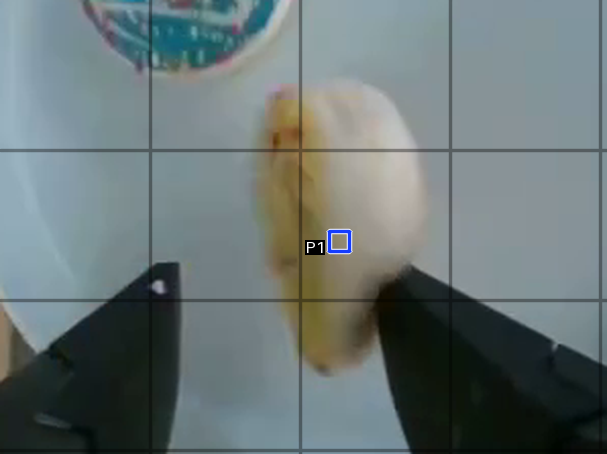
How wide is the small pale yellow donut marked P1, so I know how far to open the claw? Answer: 2.7 centimeters.
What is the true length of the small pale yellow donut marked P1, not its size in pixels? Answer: 4.5 centimeters.
